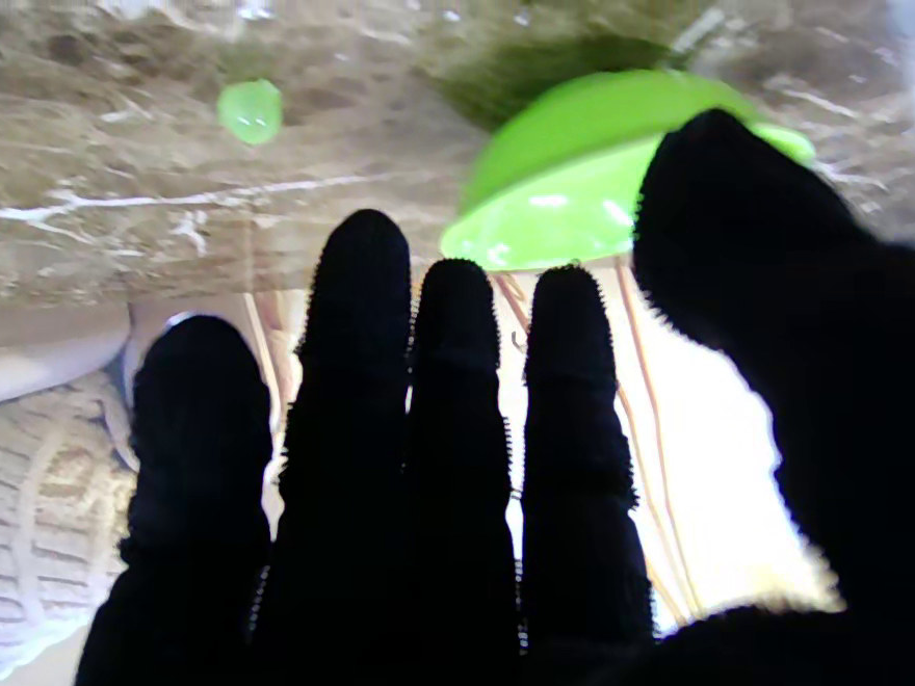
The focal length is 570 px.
**Question:** How wide is the green candy at <251, 100> where the fingers would close on it?
**Answer:** 21 millimeters.

